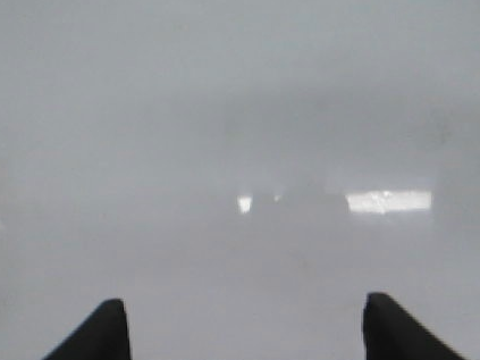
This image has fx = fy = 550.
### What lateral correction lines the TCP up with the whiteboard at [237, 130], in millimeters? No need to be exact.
left by 4

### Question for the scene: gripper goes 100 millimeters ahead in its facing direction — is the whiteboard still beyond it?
Yes

